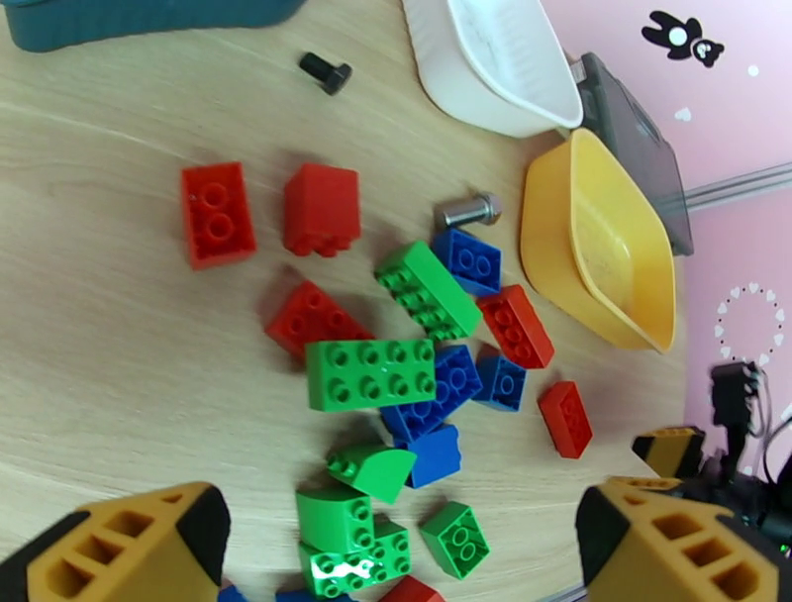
The lateral correction needed for the yellow tray near (595, 250) is to the right.
To line the gripper up with the red lego near (218, 227) in its own frame, it must move 3.5 cm up.
The distance separating the screw near (334, 78) from the fingertips is 24.3 cm.
Looking down the gripper's axis, the fingertips are behind the red lego near (218, 227) by 12.3 cm.
The side offset from the fingertips to the red lego near (218, 227) works out to 8.8 cm to the left.
